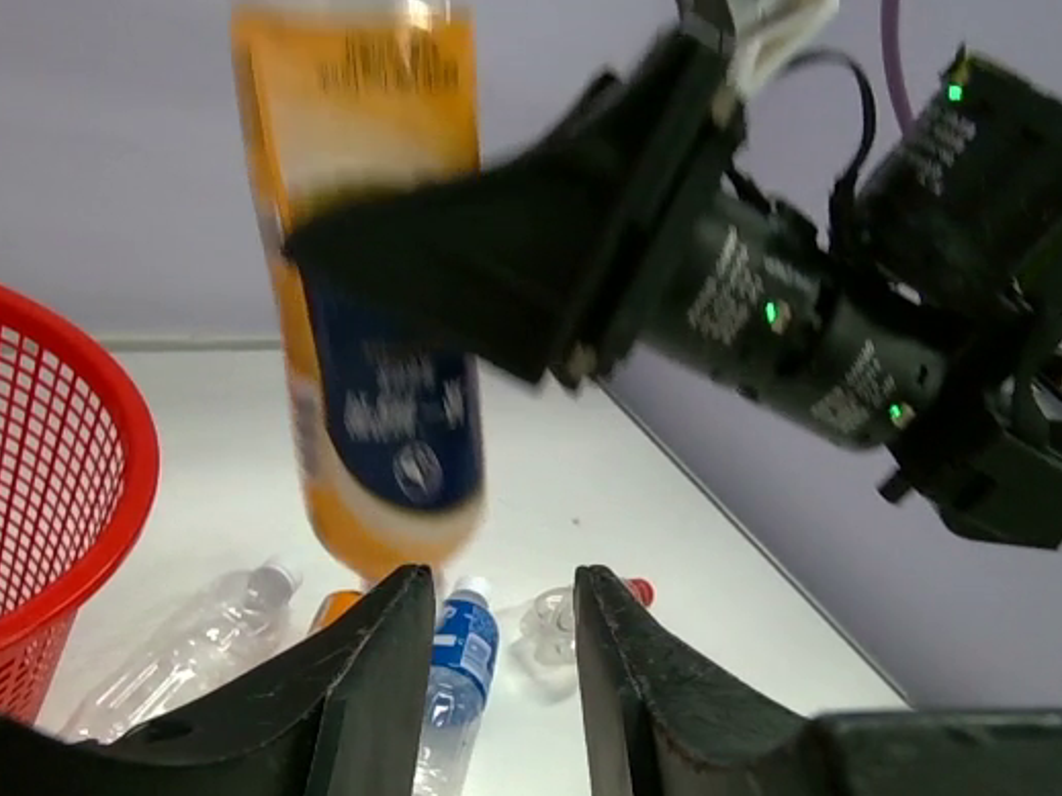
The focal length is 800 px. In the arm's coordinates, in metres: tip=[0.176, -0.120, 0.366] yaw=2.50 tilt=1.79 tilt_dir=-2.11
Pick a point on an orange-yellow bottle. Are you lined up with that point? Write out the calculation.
Orange-yellow bottle: pixel (355, 91)
Where the gripper would land if lowered vertically: below the picture
Offset right in the picture ≈ -0.062 m
Offset up in the picture ≈ 0.113 m
Picture right, in the arm's axes = (cos(yaw), sin(yaw)) = (cos(2.50), sin(2.50)) = (-0.801, 0.598)
Picture up, in the arm's axes = (-sin(yaw), cos(yaw)) = (-0.598, -0.801)
Move = offset right · picture right + offset up · picture up = -0.062 · (-0.801, 0.598) + 0.113 · (-0.598, -0.801) = (-0.018, -0.128) m
Goal = tip + move = (0.176, -0.120) + (-0.018, -0.128) = (0.158, -0.248) m
Distance to move = √((-0.018)² + (-0.128)²) = 0.129 m
Lined up (within 0.02 m)? 0.129 ≥ 0.02, so no
